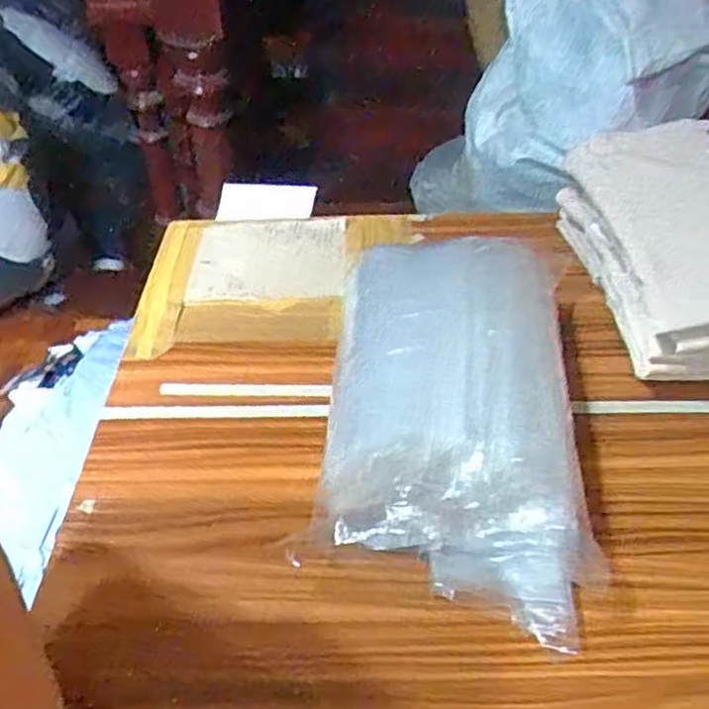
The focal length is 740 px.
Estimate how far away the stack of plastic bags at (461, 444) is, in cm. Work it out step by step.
Opposite edges: (518, 242), (521, 628)
True span ~ 28.7 cm
Span in pixels = sqrt((521 - 518)**2 + (628 - 242)**2) = 386 px
Depth = focal length * true span / span in pixels = 740 * 28.7 / 386 = 55.0 cm
